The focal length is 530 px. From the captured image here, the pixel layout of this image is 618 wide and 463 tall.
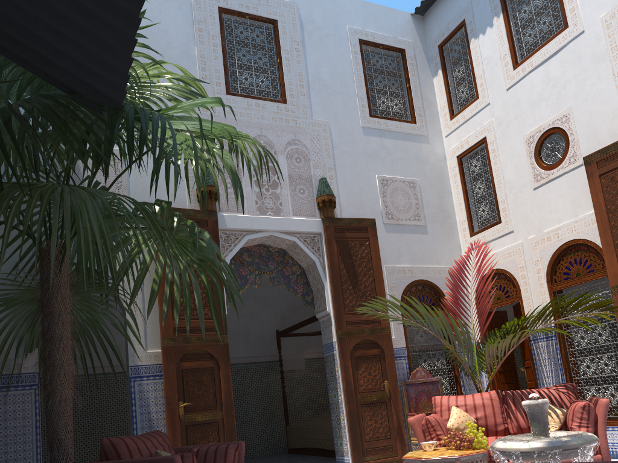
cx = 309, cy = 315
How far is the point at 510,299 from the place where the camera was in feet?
17.7

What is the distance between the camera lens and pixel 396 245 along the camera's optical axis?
222 inches

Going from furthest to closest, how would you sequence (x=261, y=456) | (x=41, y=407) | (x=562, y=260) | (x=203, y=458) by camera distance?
(x=261, y=456)
(x=41, y=407)
(x=562, y=260)
(x=203, y=458)

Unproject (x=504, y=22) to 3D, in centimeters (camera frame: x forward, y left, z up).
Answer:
(536, -199, 297)

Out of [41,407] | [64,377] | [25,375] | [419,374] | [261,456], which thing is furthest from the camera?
[261,456]

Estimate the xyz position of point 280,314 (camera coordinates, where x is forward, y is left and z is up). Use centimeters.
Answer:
(796, 42, 1)

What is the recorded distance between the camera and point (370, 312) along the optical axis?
4.88 m

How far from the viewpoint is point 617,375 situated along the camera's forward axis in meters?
6.81

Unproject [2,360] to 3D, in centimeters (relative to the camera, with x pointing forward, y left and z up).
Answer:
(389, 226, -33)

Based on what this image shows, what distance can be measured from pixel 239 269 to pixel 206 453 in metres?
2.26

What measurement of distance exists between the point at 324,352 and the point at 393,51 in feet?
12.2

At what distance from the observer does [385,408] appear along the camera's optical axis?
5072mm

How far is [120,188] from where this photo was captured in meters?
4.51

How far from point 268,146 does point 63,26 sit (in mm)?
3284

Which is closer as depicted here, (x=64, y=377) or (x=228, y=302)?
(x=64, y=377)

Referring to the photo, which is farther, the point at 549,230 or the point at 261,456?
the point at 261,456

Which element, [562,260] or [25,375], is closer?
[25,375]

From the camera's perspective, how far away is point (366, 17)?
611cm

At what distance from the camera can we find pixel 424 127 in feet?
20.2

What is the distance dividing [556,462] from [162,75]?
3.16 meters

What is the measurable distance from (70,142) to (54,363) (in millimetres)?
1303

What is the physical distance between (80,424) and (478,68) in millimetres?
6191

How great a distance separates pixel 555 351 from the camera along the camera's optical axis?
493 centimetres
